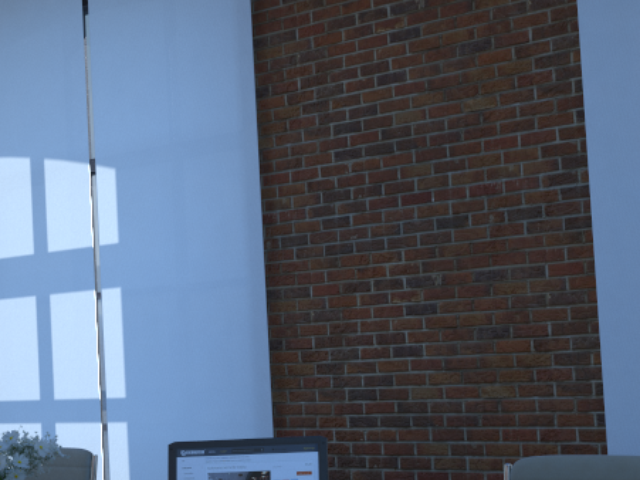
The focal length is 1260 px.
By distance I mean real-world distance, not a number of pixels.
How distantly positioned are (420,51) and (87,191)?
7.54ft

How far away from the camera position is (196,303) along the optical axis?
6725mm

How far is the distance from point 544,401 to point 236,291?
5.91 feet

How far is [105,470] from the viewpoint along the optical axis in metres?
7.90

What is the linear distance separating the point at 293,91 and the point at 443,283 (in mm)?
1335

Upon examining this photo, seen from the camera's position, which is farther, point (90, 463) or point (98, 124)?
point (98, 124)

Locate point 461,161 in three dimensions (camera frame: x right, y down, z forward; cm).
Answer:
(66, -36, 585)

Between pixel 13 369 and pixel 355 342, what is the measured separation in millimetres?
2503

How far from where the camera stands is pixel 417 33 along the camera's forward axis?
602 cm

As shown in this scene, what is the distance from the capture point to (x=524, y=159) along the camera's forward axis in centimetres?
565

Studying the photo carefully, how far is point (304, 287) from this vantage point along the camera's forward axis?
251 inches

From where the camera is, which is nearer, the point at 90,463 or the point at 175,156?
the point at 90,463

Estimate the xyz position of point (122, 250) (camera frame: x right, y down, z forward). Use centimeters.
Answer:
(-111, 6, 707)

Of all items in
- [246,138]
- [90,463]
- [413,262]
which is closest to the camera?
[90,463]

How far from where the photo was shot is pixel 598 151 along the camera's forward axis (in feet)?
17.6

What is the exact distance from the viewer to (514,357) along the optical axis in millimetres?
5650

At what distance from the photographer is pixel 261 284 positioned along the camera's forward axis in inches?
254

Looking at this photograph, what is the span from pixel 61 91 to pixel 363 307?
246cm

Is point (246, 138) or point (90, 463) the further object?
point (246, 138)

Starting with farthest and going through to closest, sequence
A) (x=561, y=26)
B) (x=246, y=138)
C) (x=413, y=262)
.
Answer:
(x=246, y=138) > (x=413, y=262) > (x=561, y=26)

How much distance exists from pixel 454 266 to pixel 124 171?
2186mm

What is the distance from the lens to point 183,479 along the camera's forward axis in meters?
3.00

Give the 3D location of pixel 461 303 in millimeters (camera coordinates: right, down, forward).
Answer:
(658, 294, 5823)
